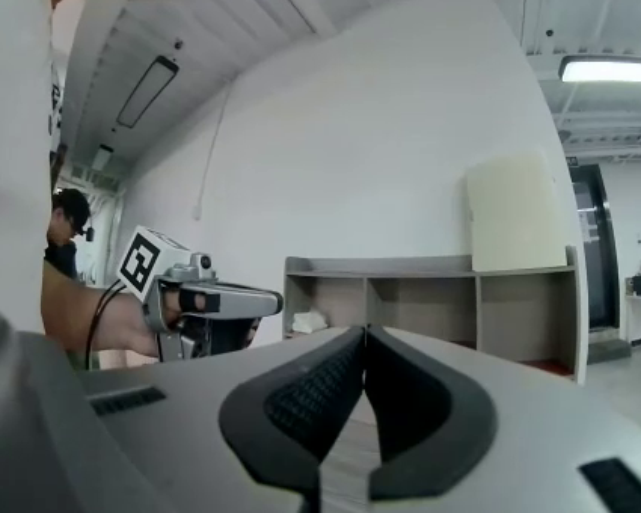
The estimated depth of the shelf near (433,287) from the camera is 0.668 m.
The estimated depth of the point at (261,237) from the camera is 1.125 m.
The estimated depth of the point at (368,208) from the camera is 0.812 m.
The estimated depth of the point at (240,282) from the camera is 1.188 m.
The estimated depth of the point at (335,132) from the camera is 0.931 m.
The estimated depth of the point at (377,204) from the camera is 0.791 m.
